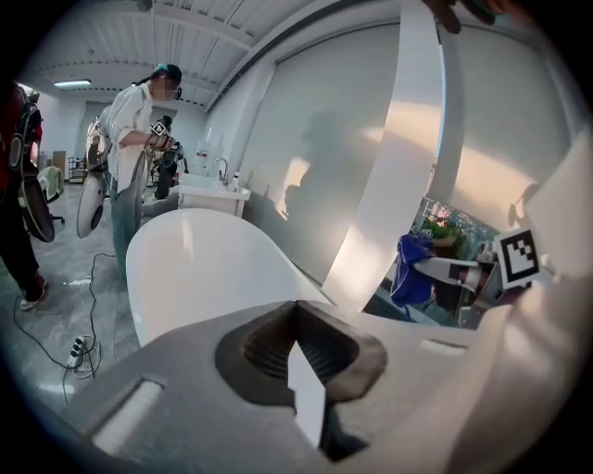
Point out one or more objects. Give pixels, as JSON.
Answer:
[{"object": "white shirt", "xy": [126, 158]}]

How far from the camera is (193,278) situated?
0.584 m

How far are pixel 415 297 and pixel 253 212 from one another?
4.368 ft

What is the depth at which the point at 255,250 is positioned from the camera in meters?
0.816

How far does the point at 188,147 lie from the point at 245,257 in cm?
383.0

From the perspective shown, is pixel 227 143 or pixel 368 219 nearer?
pixel 368 219

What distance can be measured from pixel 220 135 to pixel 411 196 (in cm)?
260.2

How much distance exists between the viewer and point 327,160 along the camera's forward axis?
0.802 meters

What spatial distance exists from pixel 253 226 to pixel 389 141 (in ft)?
2.634

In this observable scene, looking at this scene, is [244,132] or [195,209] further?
[244,132]

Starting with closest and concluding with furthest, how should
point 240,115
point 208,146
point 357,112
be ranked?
point 357,112 → point 240,115 → point 208,146

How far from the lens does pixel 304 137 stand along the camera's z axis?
0.918 metres

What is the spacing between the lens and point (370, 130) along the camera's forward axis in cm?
61.9

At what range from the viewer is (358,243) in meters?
0.529

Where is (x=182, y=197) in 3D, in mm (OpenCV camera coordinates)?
(-716, -241, 723)

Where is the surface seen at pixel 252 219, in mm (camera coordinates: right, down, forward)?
(-430, -158, 1323)

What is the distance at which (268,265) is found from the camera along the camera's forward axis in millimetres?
775

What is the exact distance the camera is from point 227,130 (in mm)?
1601
